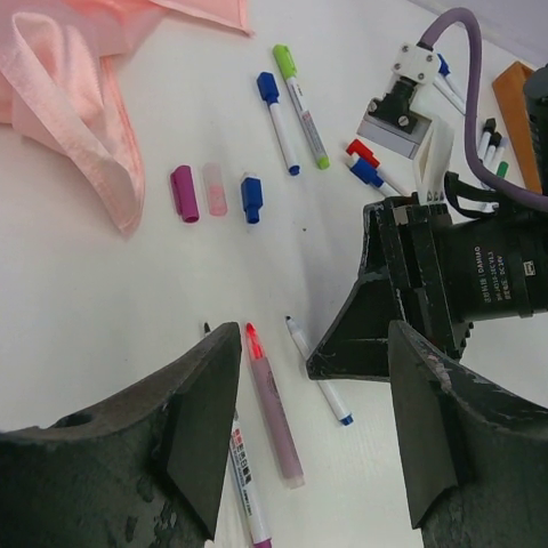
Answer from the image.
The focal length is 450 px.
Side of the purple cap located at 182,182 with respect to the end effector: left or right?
Left
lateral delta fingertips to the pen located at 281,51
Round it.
3 cm to the left
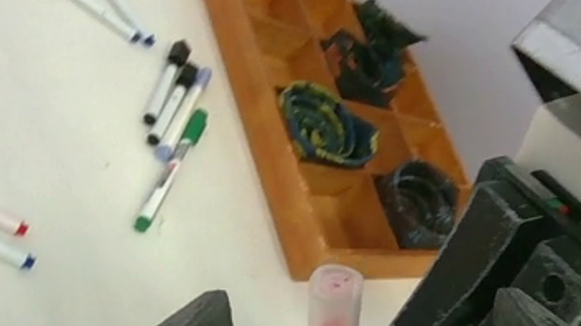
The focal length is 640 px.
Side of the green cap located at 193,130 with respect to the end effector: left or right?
Left
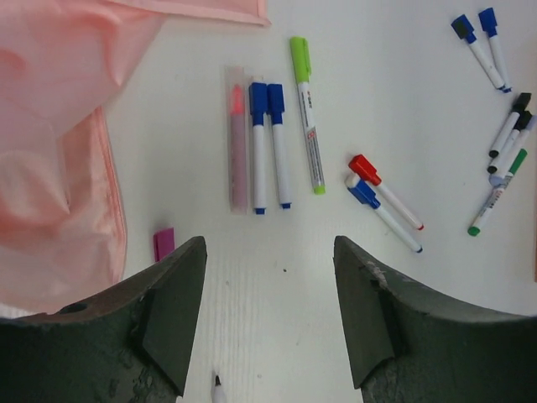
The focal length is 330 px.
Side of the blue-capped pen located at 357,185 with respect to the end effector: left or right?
Right
